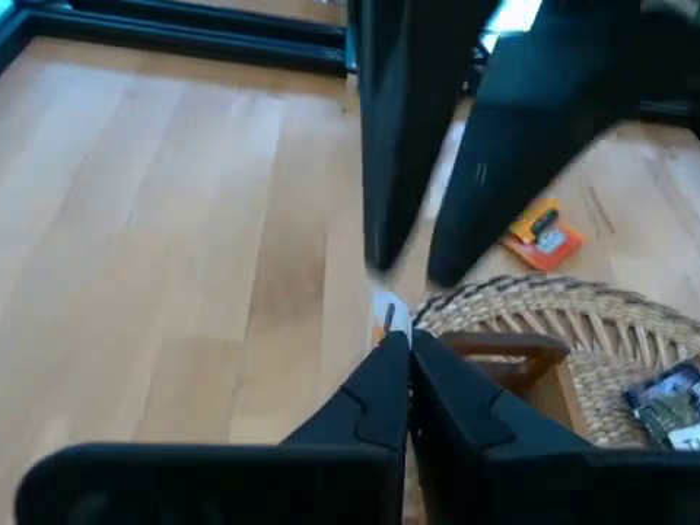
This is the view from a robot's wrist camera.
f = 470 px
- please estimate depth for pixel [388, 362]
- I'd say 8.4 centimeters.
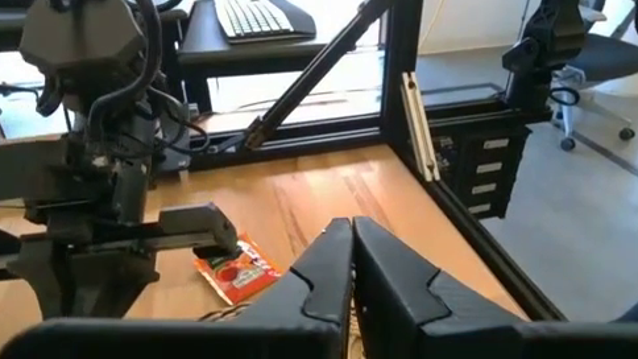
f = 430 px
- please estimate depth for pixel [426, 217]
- I'd say 50.3 centimeters.
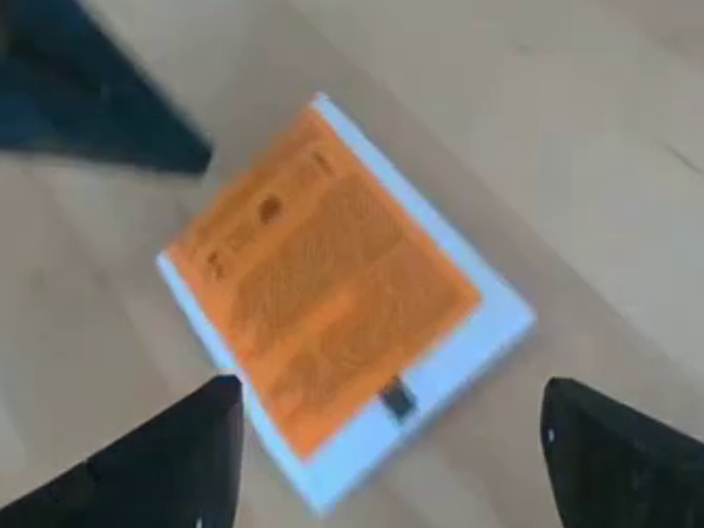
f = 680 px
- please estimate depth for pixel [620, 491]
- I'd say 8.3 centimeters.
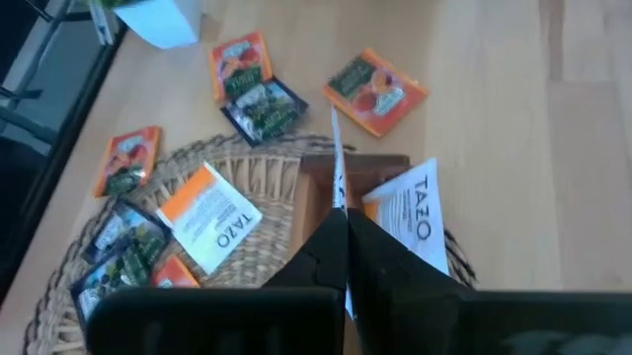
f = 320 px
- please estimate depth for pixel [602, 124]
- I'd say 24.0 centimeters.
